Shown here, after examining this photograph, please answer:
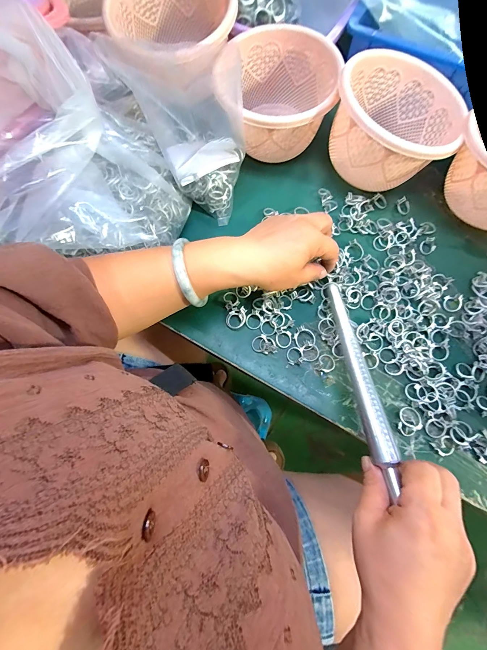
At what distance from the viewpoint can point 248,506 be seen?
18.3cm

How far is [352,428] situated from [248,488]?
0.148 m

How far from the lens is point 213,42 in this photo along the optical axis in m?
0.321

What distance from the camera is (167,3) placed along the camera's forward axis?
37.7 cm

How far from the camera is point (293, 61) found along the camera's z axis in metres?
0.376

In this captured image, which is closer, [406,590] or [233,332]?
[406,590]

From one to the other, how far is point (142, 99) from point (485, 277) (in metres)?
0.463

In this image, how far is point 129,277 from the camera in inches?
10.40

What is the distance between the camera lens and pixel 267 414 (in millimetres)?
966

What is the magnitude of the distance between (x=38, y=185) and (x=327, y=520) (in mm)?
520

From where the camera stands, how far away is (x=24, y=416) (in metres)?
0.139

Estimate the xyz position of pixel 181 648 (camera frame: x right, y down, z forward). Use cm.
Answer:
(-2.7, 14.1, 12.5)

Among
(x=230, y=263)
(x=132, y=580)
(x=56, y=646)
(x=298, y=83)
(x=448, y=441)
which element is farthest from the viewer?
(x=298, y=83)

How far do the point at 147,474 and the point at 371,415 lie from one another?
0.199 metres

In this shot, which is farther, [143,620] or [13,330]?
[13,330]

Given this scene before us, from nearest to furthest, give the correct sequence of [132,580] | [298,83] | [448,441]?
[132,580] < [448,441] < [298,83]

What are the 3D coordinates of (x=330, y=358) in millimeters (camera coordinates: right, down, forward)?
(95, 36, 313)

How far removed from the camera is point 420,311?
32.8 centimetres

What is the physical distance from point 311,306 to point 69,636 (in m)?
0.303

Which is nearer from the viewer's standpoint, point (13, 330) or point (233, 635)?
point (233, 635)

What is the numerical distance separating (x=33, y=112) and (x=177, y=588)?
42.3 centimetres

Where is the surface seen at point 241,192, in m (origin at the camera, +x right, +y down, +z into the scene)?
(-0.003, -0.174, 0.378)

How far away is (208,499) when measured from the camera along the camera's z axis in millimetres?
176
